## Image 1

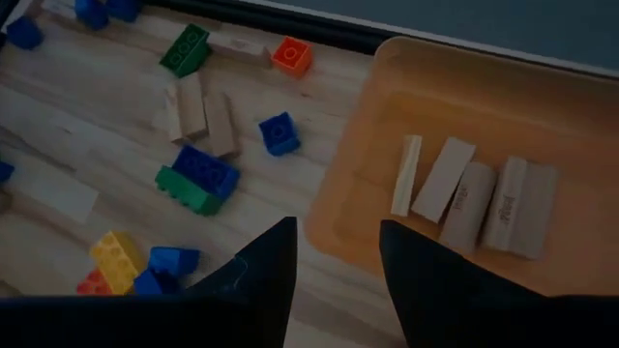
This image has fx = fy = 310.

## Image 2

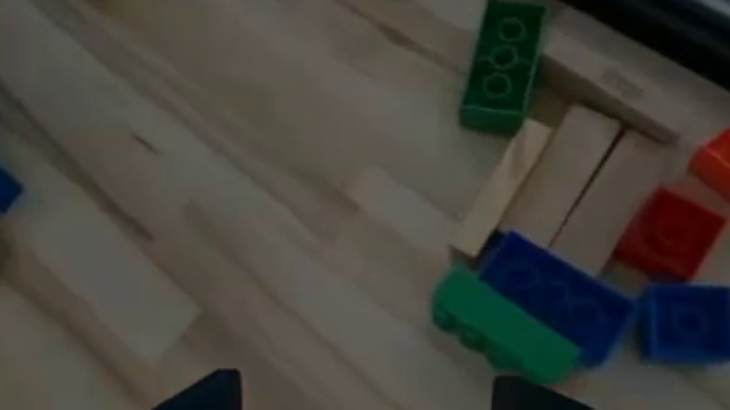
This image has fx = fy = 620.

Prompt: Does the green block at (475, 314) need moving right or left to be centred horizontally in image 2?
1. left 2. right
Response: 1

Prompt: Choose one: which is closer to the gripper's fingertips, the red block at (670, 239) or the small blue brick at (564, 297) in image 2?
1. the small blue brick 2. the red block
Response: 1

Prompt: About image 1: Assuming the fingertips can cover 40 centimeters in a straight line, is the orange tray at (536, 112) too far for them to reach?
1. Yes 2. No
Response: 2

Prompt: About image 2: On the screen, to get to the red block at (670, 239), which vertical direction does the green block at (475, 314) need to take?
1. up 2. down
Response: 1

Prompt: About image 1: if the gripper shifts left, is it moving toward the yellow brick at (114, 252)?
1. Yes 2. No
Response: 1

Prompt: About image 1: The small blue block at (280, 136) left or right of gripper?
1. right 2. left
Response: 2

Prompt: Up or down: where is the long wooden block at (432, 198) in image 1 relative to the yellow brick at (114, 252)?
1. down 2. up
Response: 2

